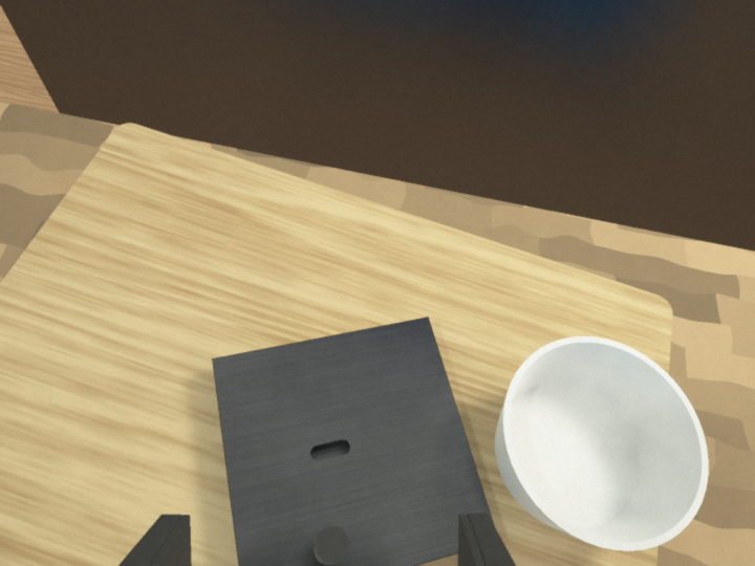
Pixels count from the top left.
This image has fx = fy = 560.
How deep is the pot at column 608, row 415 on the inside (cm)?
4.0 centimeters
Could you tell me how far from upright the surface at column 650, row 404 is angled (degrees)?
12°
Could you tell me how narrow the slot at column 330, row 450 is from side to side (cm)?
0.8 centimeters
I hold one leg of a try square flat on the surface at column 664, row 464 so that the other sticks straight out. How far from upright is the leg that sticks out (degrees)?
78°
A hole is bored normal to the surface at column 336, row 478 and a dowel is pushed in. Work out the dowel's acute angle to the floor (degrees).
90°
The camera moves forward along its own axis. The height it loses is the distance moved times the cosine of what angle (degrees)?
28°
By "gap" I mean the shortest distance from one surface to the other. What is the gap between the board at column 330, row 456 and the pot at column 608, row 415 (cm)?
1.3 centimeters
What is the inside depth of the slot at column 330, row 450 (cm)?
1.5 centimeters
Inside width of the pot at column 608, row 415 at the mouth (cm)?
9.4 centimeters
